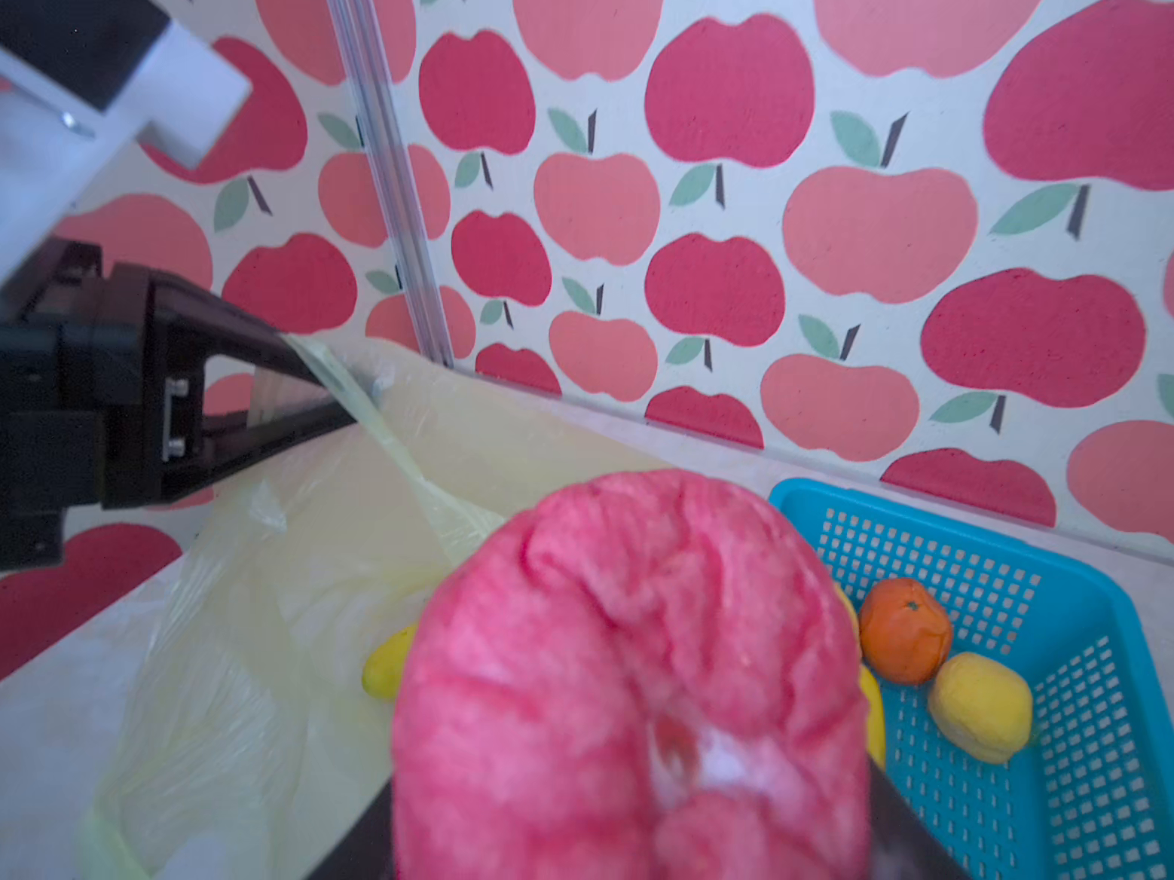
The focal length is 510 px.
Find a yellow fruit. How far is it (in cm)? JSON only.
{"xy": [978, 702], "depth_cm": 35.7}
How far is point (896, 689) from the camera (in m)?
0.42
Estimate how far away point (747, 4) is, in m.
0.50
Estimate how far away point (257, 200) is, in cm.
62.2
